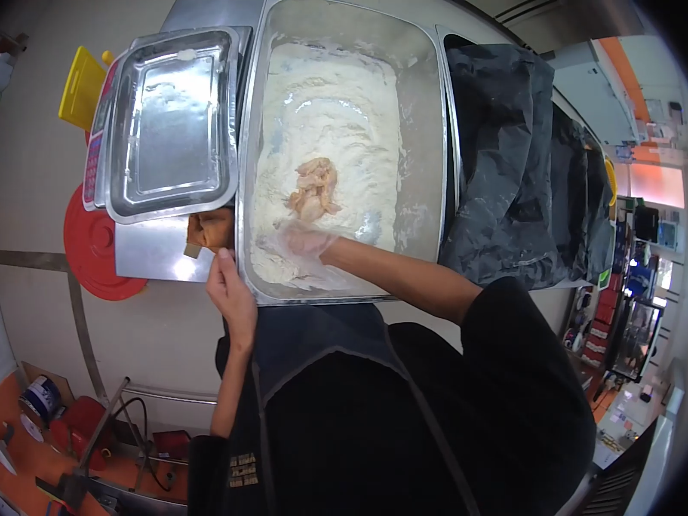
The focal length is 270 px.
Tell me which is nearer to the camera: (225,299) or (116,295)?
(225,299)

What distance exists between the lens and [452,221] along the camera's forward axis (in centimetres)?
41.8

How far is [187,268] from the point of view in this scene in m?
0.444

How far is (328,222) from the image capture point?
19.76 inches

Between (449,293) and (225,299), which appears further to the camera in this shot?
(449,293)

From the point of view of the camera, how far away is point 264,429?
19.4 cm

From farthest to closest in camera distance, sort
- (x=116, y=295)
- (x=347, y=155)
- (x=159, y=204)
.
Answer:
(x=116, y=295)
(x=347, y=155)
(x=159, y=204)

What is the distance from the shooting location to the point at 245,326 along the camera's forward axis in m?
0.315

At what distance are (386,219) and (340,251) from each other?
0.653 ft

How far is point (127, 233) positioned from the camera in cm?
38.5

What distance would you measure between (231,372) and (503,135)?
0.580 metres

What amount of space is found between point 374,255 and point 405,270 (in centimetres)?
4.9

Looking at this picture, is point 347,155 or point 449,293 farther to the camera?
point 347,155

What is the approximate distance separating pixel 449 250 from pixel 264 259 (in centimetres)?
29.8

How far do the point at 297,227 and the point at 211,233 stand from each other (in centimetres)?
13.2

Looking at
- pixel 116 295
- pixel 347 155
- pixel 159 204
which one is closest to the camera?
pixel 159 204

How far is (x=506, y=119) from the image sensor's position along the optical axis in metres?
0.369

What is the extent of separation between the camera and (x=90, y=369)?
3.342 feet

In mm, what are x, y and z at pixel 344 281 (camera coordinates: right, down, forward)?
(0, 36, 411)

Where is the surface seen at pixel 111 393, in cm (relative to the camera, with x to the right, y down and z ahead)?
(-153.1, 89.6, 107.1)

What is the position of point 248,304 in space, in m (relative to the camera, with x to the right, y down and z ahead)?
(-0.119, 0.059, 0.316)

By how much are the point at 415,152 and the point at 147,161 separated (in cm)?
45.9

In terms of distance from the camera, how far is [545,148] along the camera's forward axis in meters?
0.473
